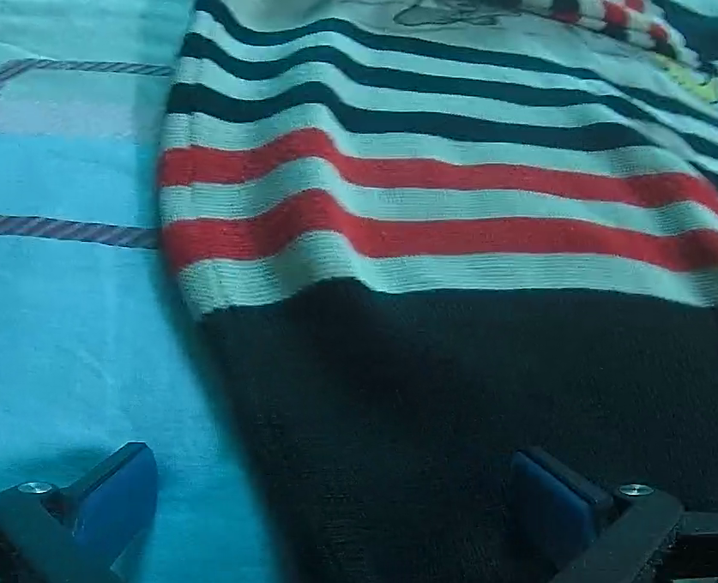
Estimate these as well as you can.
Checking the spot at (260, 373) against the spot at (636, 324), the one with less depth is the spot at (260, 373).
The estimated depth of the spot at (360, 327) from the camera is 17.9cm.
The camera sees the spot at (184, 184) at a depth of 21.1cm.
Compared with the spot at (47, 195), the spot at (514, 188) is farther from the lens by 4.2cm.
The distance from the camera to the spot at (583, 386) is 18.8cm.
